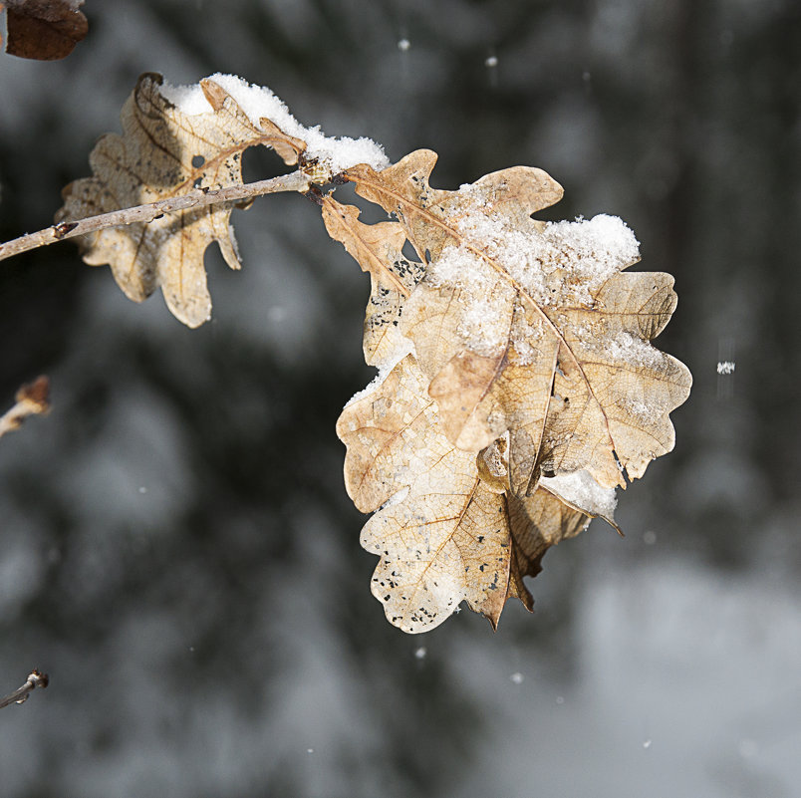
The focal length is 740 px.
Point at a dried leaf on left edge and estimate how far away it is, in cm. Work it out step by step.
Pixel: (438, 511)
Opposite edges: (361, 398), (504, 603)
Size in the image = √((504 − 361)² + (603 − 398)²) = 250 px
True size ≈ 5.6 cm
Depth = focal length × true size ÷ size in the image = 740 × 5.6 ÷ 250 = 16.6 cm
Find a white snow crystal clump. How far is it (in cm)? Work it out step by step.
Pixel: (283, 119)
Opposite edges: (163, 85), (389, 164)
Size in the image = √((389 − 163)² + (164 − 85)²) = 239 px
True size ≈ 5.6 cm
Depth = focal length × true size ÷ size in the image = 740 × 5.6 ÷ 239 = 17.3 cm
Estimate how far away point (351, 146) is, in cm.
16.5
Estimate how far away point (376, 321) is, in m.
0.166
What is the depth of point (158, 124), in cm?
18.0
